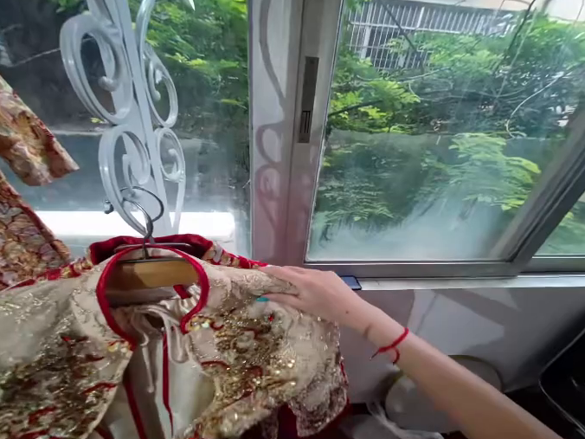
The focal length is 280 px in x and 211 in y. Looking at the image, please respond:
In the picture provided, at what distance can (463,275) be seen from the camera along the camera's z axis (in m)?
0.920

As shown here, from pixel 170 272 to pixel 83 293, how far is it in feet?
0.266

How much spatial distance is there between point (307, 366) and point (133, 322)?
218 mm

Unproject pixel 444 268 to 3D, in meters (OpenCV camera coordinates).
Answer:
(0.496, 0.214, 0.900)

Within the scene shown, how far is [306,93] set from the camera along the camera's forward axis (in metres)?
0.581

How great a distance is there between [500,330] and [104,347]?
1353 millimetres

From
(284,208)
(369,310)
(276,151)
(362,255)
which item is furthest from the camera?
(362,255)

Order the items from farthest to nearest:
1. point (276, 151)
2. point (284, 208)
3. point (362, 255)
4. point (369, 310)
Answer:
point (362, 255), point (284, 208), point (276, 151), point (369, 310)

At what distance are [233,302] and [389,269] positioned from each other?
0.668 meters

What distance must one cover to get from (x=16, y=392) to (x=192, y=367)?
0.167 metres

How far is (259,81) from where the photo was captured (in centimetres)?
56.9

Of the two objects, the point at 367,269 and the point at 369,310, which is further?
the point at 367,269

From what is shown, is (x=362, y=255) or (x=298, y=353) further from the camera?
(x=362, y=255)

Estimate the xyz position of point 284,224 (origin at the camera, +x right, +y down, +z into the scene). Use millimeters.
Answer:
(-22, 19, 716)

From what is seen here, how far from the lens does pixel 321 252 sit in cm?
79.8

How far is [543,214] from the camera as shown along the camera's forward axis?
849 mm

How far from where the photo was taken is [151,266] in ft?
0.929

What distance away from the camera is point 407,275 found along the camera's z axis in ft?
2.865

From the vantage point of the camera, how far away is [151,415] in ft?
1.220

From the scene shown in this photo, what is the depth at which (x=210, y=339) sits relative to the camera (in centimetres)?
30.5

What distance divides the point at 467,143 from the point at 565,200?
1445 mm

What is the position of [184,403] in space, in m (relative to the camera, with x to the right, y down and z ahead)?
(-0.148, 0.333, 0.332)
